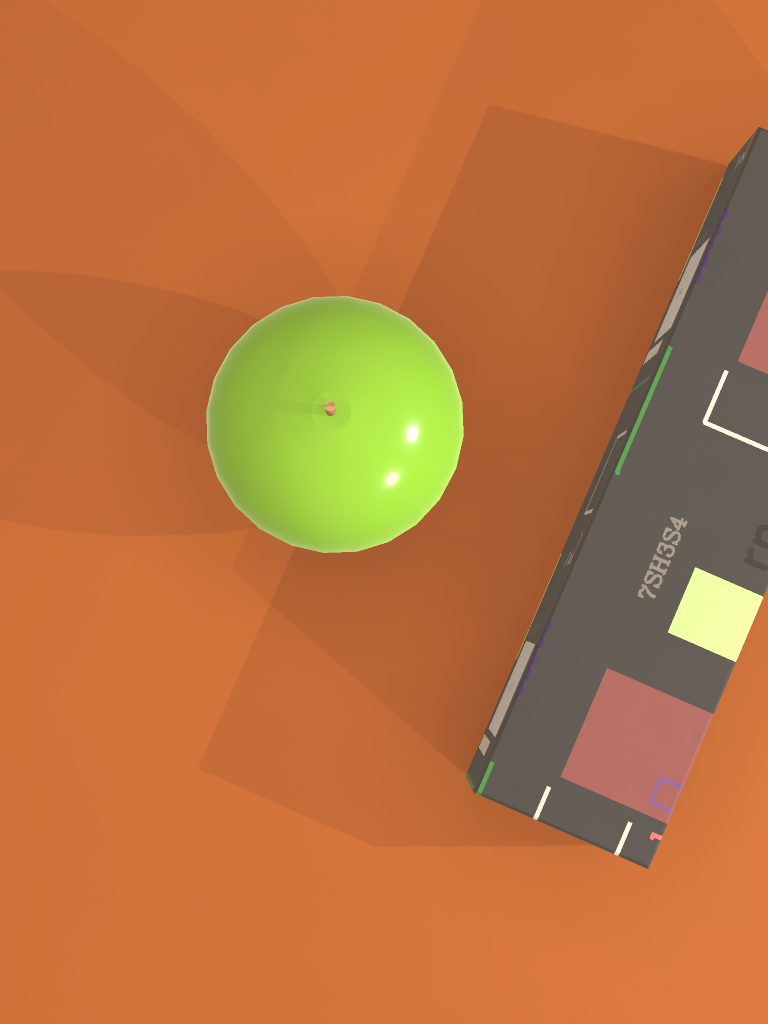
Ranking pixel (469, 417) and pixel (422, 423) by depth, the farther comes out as pixel (469, 417).
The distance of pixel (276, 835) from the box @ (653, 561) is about 13 cm.
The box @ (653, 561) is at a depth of 38 cm.
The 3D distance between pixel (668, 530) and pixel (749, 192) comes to 9 cm.
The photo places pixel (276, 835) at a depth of 42 cm.
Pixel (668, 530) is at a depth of 38 cm.
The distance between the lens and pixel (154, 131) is 43 cm.
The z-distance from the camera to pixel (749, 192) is 39 cm.
